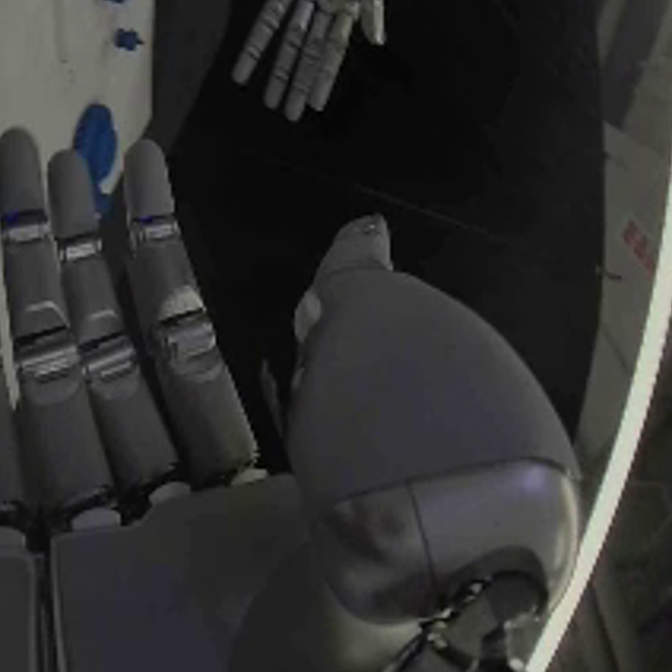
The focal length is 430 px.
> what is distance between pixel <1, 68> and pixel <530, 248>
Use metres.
Roughly 1.154 metres.
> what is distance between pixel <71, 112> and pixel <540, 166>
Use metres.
Roughly 1.080 metres.
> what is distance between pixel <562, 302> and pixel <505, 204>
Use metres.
Roughly 0.301 metres.
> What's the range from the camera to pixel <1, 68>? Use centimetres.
Roughly 15.9 centimetres.
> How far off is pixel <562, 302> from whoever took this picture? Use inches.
Roughly 44.6 inches.
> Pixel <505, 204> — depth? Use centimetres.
Roughly 103.2 centimetres.
